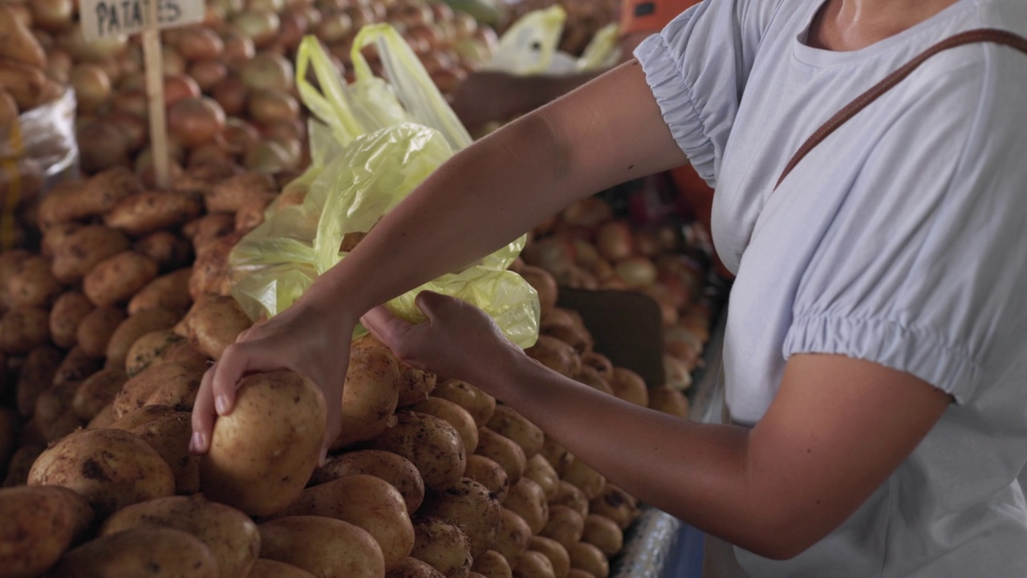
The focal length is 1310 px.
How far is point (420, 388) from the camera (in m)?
1.416
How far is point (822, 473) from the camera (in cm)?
101.2
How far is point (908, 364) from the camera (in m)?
0.986
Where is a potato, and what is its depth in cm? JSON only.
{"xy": [105, 469], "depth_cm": 106.8}
